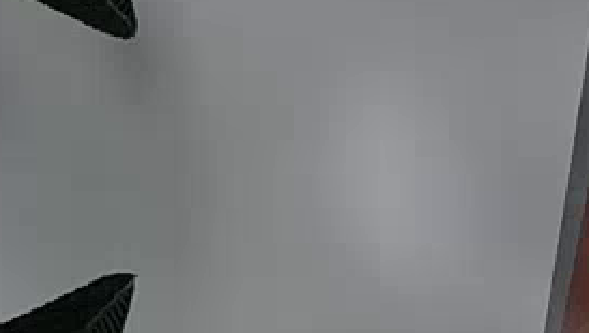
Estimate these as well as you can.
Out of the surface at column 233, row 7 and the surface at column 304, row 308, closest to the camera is the surface at column 233, row 7.
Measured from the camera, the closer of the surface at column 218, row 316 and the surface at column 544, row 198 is the surface at column 218, row 316.
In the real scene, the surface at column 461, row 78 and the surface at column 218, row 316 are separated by 24.3 cm, point to point.
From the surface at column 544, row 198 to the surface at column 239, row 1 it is 36.8 cm.
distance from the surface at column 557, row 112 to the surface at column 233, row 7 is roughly 32.5 cm
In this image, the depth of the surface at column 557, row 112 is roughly 41.5 cm.
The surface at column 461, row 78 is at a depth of 34.2 cm.
